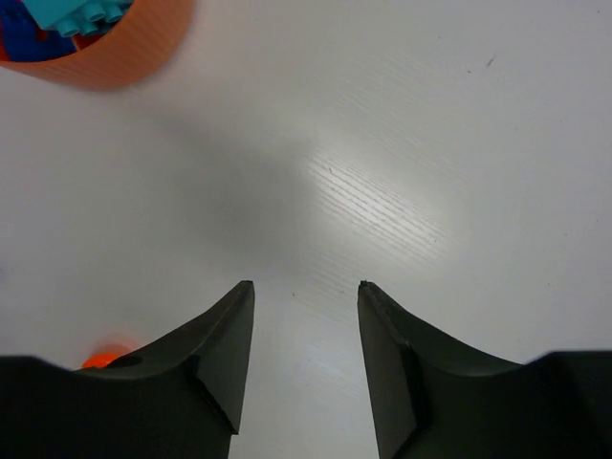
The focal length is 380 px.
How far off is the point at x=165, y=155 from whoever took this picture?
Approximately 11.6 inches.

How far off is the point at x=5, y=205 from whoever took this picture?
Approximately 11.6 inches.

How far off is the point at x=555, y=343 from whoever took this picture?
Approximately 13.5 inches.

How far off is the point at x=153, y=345 from whoever took this picture?
Approximately 3.4 inches.

How far off is the point at x=250, y=184 from whoever took this picture?
Approximately 11.9 inches.

How far off is the point at x=433, y=112 from whoever took this picture?
Approximately 11.8 inches.

